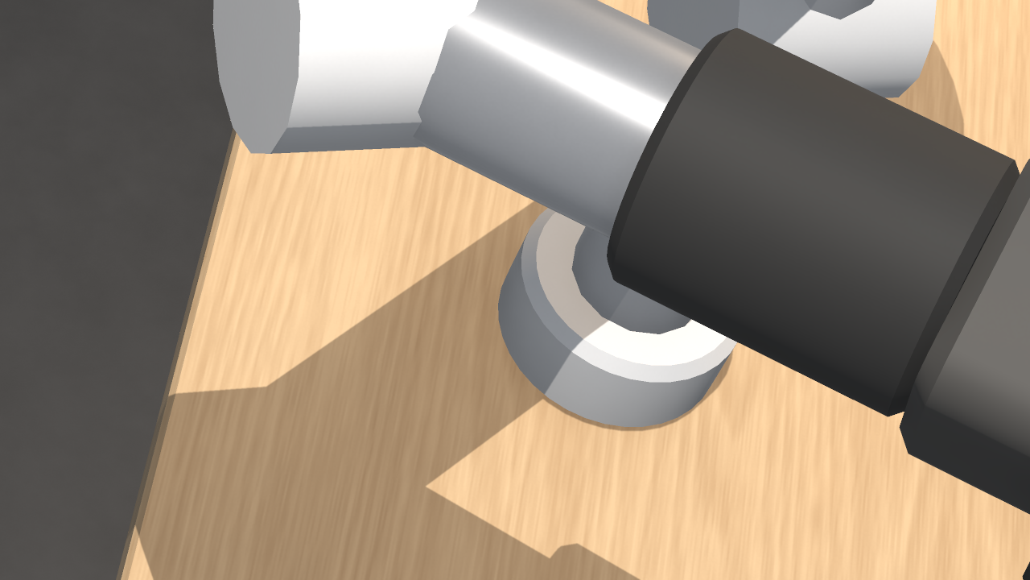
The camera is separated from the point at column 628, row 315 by 101.4 cm.
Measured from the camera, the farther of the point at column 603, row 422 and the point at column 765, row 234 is the point at column 603, row 422.
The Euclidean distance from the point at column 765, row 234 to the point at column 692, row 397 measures 38.7 cm.
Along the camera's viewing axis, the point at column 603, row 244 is 100.4 cm out.
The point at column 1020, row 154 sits 117.3 cm from the camera.
